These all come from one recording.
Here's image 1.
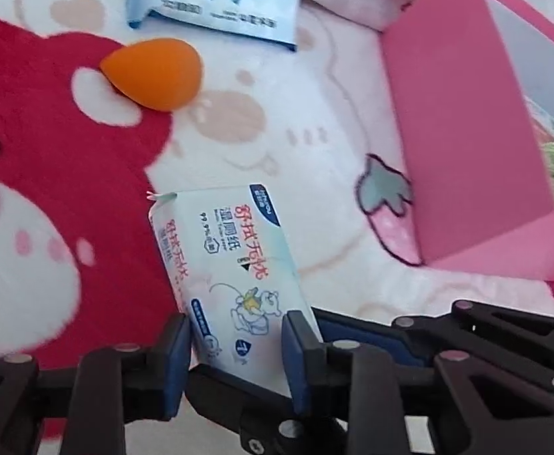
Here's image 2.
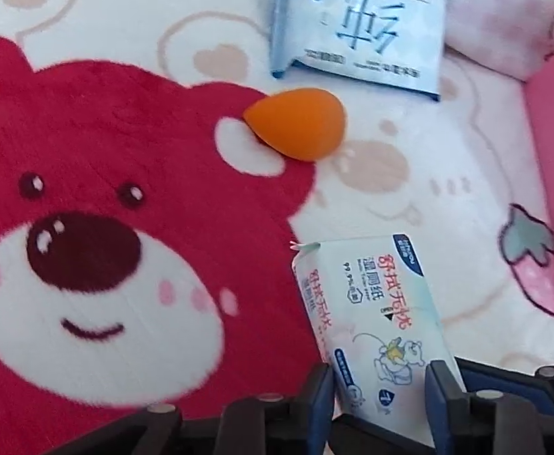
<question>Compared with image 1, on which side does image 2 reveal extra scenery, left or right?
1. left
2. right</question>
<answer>1.</answer>
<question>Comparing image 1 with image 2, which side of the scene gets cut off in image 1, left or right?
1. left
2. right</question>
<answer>1.</answer>
